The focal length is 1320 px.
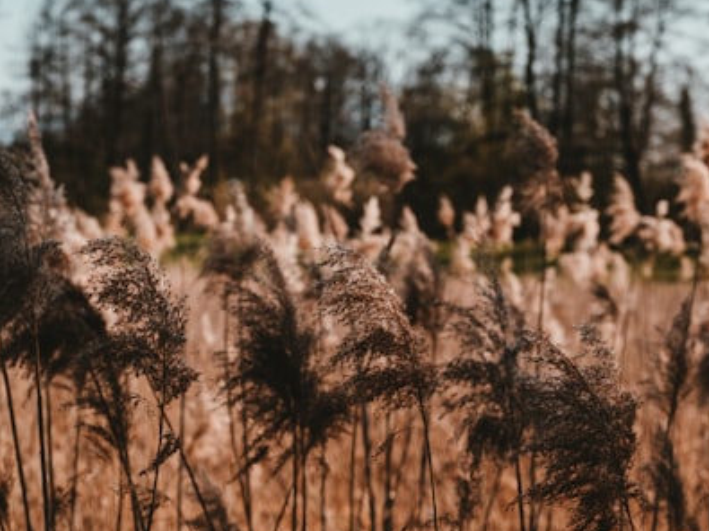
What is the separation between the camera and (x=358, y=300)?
96.1 inches

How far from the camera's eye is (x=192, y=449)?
4619mm

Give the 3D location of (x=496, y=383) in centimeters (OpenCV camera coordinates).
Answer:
(27, 23, 254)

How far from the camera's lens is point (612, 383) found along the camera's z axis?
2340mm

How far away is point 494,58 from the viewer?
36.0m

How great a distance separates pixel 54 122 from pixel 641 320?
4377cm

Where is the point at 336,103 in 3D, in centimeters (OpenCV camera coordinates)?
(-63, -632, 5265)

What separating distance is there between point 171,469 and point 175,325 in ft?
9.96

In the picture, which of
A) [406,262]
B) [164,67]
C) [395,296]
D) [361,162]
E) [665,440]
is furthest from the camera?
[164,67]

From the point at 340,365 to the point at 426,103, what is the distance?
34894 mm

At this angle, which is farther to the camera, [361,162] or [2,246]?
[361,162]

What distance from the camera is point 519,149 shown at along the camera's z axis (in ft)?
14.3

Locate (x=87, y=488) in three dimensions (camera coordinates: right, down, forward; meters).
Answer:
(-1.09, 0.92, 5.57)

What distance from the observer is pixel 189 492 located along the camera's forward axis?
5.79 meters

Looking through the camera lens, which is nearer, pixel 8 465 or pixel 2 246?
pixel 2 246

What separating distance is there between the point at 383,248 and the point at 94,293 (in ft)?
7.55

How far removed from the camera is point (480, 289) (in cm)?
262

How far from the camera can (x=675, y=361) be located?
10.7 feet

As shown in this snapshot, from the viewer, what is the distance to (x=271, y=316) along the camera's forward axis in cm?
279

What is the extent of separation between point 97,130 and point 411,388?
146 ft

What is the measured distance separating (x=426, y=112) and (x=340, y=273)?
3620cm

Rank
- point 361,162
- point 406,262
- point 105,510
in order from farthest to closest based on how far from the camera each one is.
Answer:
1. point 105,510
2. point 361,162
3. point 406,262

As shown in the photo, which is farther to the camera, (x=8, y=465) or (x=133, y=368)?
(x=8, y=465)
